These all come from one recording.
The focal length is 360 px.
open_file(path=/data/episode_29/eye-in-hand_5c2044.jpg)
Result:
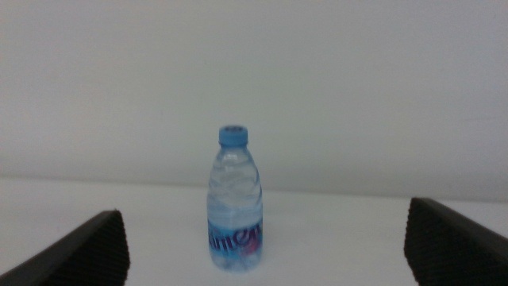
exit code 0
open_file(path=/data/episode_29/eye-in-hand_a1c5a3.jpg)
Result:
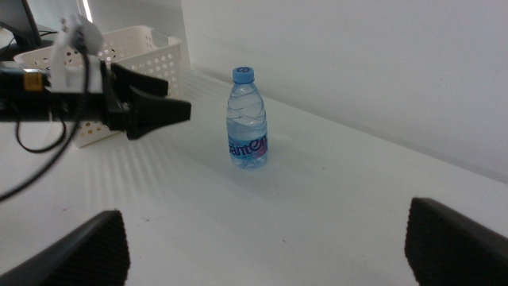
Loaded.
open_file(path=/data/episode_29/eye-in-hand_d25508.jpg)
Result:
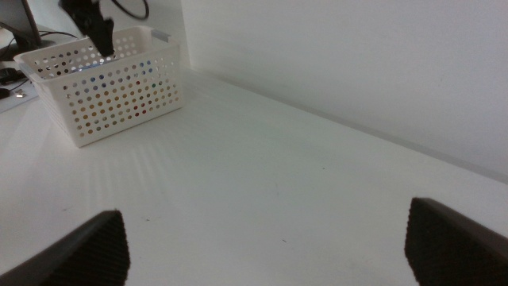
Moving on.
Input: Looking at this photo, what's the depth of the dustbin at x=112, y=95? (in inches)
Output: 26.3in
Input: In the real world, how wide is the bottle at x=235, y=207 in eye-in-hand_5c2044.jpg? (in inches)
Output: 2.3in
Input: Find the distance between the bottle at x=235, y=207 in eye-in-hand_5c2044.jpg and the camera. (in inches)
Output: 14.9in
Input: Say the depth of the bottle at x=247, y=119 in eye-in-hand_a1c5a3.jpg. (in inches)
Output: 21.4in
